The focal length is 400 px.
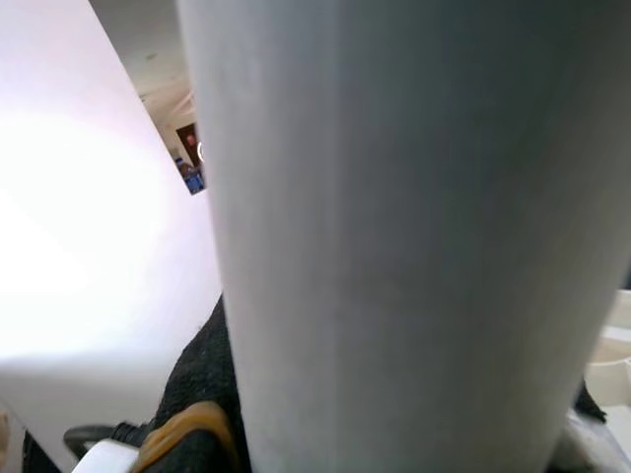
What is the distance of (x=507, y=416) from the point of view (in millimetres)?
63

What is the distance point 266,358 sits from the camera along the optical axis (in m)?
0.063

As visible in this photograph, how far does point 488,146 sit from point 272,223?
2.9cm

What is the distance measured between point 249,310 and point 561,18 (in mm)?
54

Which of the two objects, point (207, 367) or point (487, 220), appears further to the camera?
point (207, 367)

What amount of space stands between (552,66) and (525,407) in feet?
0.165

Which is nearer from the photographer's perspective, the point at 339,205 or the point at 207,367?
the point at 339,205

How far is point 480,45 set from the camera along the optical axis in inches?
1.73

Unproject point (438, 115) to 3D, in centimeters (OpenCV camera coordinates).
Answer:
(1.4, -1.3, 4.5)

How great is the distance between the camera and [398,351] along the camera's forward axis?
0.056m

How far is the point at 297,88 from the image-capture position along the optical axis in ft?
0.156

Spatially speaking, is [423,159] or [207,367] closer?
[423,159]

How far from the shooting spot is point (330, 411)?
0.203ft

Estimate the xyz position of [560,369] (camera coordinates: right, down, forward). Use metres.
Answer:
(0.039, 0.022, 0.062)

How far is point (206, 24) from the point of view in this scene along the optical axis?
51mm

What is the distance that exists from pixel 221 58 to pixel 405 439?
6.3cm

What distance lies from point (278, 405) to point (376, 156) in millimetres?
43

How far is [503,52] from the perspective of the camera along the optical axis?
0.143 ft

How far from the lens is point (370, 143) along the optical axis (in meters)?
0.047

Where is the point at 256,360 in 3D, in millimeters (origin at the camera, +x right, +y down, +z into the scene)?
(-9, 21, 65)

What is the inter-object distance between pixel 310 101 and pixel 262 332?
35 mm
